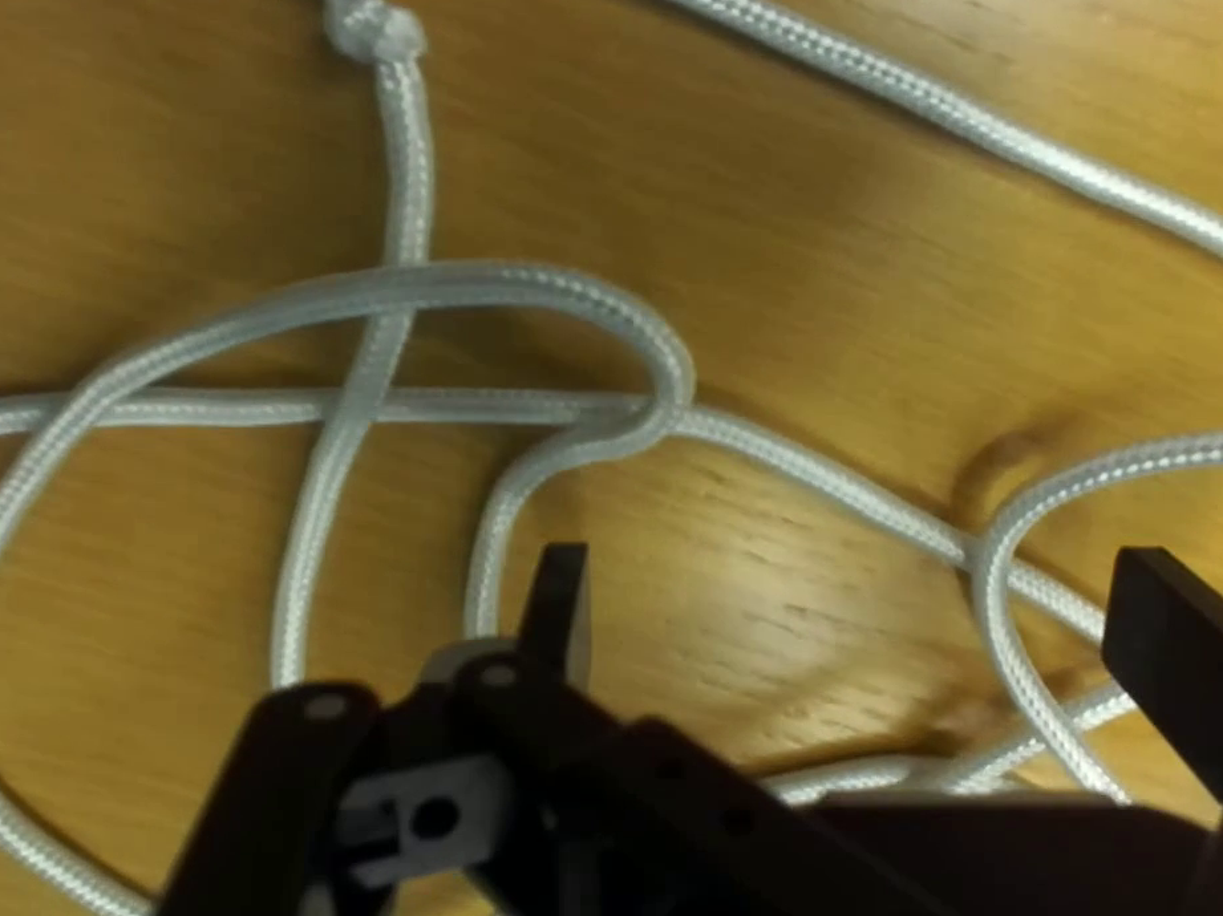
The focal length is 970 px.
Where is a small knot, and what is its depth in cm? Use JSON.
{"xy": [373, 28], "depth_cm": 14.4}
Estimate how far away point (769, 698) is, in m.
0.190
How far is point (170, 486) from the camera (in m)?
0.172
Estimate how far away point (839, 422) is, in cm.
17.1
